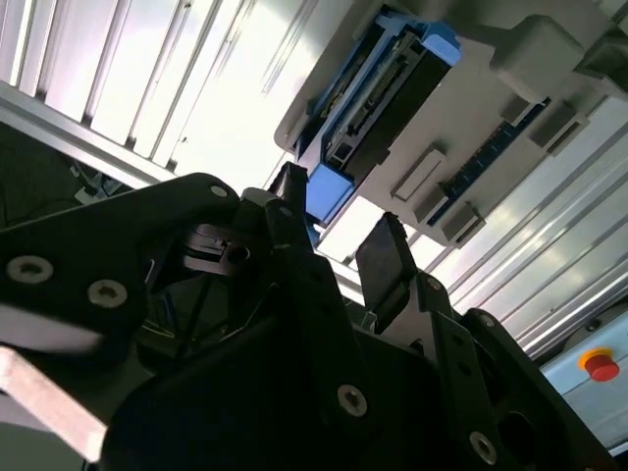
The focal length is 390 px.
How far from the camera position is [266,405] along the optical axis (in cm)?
6.8

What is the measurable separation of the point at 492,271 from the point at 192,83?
1.146ft

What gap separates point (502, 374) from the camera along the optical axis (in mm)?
102

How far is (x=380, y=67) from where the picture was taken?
182 millimetres

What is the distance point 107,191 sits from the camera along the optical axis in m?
1.26

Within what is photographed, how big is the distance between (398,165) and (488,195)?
92mm

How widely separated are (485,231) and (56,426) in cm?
39.2

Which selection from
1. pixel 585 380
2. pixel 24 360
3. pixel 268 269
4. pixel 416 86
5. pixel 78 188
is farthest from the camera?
pixel 78 188

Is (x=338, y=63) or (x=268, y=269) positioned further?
(x=338, y=63)

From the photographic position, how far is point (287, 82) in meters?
0.32

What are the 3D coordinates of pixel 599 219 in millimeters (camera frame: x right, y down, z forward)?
(281, -13, 377)

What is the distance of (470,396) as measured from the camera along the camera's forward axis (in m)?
0.08

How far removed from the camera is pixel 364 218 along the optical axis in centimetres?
38.5

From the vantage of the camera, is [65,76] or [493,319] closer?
[493,319]

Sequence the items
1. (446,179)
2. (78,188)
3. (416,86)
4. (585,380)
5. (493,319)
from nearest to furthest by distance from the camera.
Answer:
(493,319) < (416,86) < (446,179) < (585,380) < (78,188)

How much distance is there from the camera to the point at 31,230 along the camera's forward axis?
0.232 feet

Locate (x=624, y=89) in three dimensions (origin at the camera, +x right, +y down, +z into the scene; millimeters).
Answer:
(221, -101, 273)

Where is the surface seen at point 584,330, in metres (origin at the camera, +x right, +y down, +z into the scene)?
(0.306, 0.110, 0.433)

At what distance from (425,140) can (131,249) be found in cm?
29.9

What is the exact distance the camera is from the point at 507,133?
1.025 feet

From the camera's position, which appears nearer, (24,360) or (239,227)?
(24,360)

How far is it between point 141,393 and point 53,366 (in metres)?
0.01

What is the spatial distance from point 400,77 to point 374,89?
0.042 feet
